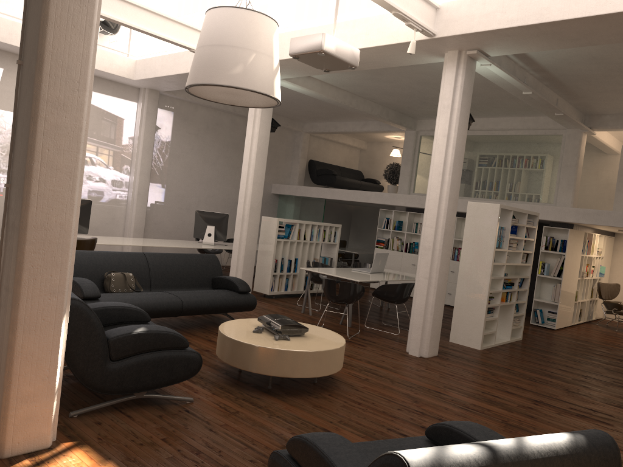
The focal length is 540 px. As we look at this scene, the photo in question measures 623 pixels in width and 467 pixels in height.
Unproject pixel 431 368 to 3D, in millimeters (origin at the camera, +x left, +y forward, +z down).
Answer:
(-1826, 8199, 2057)

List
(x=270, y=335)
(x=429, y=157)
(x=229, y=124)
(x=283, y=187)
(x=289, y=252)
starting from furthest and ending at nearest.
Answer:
(x=283, y=187), (x=229, y=124), (x=429, y=157), (x=289, y=252), (x=270, y=335)

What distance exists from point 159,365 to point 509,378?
5.42 m

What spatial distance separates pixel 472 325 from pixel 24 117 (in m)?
8.31

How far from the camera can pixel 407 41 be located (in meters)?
8.47

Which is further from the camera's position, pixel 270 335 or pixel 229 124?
pixel 229 124

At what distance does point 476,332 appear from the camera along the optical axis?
32.7 ft

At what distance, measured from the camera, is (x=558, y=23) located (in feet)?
23.3

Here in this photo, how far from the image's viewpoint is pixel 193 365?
5.54 m

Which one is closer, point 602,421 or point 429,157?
point 602,421

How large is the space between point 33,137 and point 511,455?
3776mm

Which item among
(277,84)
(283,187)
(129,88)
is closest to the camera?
(277,84)

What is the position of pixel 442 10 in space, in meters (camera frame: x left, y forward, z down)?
(-1.96, 8.09, -3.34)

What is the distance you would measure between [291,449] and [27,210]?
102 inches

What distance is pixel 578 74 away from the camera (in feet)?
33.4

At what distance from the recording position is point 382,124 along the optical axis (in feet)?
56.9

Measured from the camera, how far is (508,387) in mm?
7695

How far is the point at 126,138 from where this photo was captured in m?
15.0

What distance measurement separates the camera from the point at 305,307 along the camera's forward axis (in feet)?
37.3

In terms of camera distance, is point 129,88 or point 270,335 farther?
point 129,88

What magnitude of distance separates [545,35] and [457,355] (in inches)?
206

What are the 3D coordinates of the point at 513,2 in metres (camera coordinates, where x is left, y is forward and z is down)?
(-2.76, 7.36, -3.16)

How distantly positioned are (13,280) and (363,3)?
8.76m
